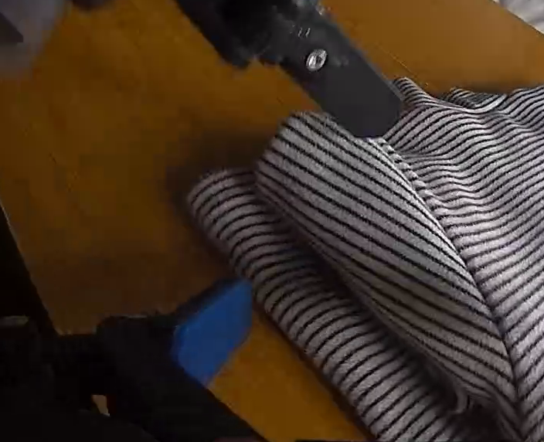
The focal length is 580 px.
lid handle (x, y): Can't see any lid handle
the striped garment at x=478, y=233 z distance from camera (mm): 179
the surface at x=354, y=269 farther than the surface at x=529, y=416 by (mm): 26
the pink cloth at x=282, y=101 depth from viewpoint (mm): No pink cloth visible
